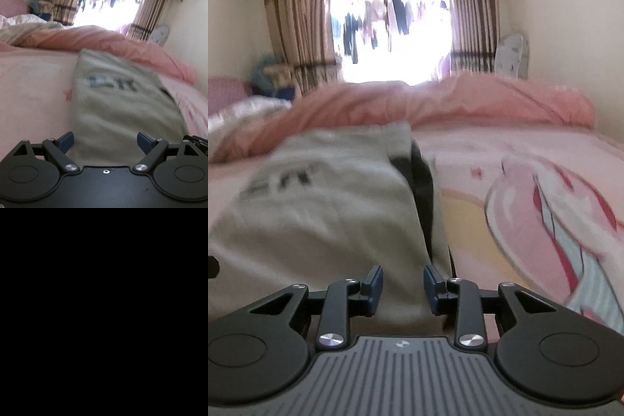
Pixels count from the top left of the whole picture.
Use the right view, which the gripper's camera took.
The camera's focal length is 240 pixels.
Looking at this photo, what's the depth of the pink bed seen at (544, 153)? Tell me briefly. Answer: The pink bed seen at (544, 153) appears at a camera distance of 44.7 cm.
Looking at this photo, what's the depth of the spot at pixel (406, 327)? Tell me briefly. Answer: The spot at pixel (406, 327) appears at a camera distance of 14.9 cm.
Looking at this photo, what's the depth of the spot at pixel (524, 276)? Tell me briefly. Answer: The spot at pixel (524, 276) appears at a camera distance of 20.2 cm.
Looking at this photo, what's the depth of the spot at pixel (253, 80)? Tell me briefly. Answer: The spot at pixel (253, 80) appears at a camera distance of 174.4 cm.
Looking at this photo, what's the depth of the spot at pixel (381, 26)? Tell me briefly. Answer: The spot at pixel (381, 26) appears at a camera distance of 233.7 cm.
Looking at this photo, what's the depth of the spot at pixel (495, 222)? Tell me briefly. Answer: The spot at pixel (495, 222) appears at a camera distance of 27.2 cm.
